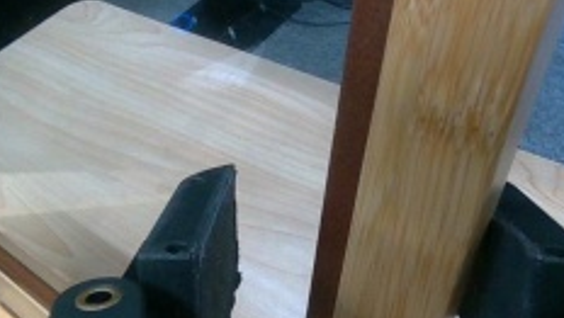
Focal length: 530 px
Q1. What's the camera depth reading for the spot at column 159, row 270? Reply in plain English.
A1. Depth: 7.3cm.

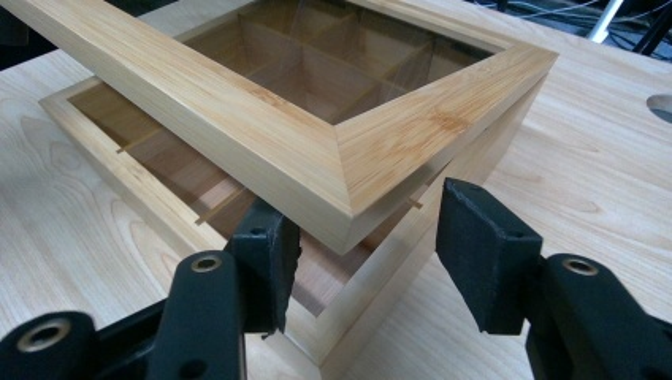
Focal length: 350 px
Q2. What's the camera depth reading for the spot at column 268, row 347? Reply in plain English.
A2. Depth: 18.8cm.

